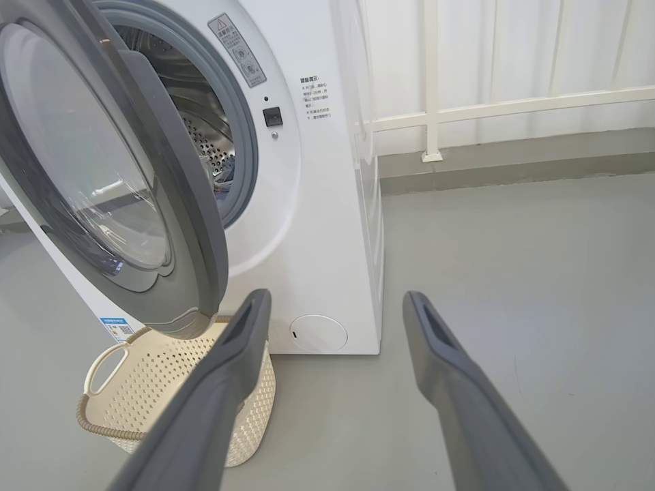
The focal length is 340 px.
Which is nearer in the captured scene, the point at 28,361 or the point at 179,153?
the point at 179,153

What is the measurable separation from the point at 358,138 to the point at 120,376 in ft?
1.855

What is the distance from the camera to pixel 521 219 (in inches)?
38.37

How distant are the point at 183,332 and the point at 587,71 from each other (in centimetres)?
142.3

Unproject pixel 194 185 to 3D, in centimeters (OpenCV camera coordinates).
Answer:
(-10.1, -4.6, 25.5)

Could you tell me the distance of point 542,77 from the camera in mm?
1116

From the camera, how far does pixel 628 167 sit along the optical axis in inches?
43.12

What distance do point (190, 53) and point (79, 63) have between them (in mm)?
204

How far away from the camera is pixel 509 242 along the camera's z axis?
88.8 centimetres

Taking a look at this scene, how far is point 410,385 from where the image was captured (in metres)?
0.574

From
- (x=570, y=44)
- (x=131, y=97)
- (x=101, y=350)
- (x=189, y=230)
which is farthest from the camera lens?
(x=570, y=44)

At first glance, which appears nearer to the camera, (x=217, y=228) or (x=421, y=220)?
(x=217, y=228)

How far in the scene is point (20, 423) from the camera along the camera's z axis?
651 mm

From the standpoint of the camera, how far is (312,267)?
0.526 m

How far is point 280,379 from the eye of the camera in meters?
0.634

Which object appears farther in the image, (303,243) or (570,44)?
(570,44)

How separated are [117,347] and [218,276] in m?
0.413

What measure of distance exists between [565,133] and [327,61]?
129.2 cm

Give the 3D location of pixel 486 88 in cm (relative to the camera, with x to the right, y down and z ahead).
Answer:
(55.0, -54.4, 115.3)

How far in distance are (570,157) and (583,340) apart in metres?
0.791

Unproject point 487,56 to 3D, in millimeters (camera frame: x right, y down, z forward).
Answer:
(530, -626, 1100)

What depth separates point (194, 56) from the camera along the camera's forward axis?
0.389 m

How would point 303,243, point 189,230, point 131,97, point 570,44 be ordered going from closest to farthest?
point 131,97 < point 189,230 < point 303,243 < point 570,44
